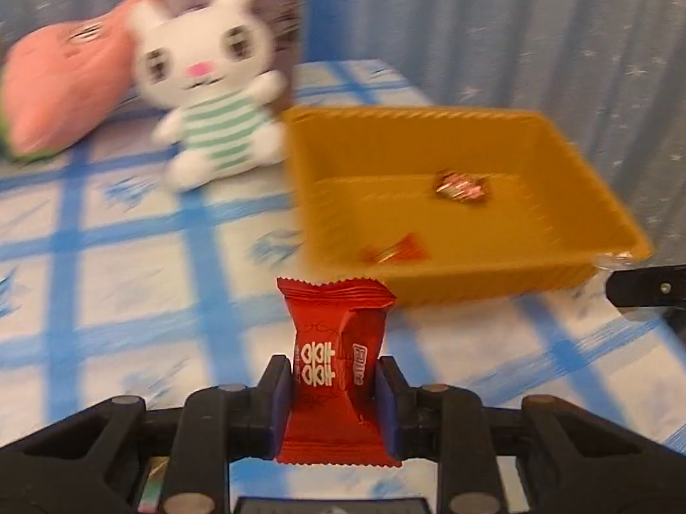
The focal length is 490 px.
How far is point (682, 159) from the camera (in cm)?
91.9
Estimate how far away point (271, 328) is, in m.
0.339
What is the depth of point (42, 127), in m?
0.395
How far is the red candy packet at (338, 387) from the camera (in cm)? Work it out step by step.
Actual size ≈ 5.7 cm
Edges: (338, 464), (339, 281)
Size in pixels = √((339 − 338)² + (464 − 281)²) = 183 px
Depth = focal length × actual size / size in pixels = 490 × 5.7 / 183 = 15.3 cm
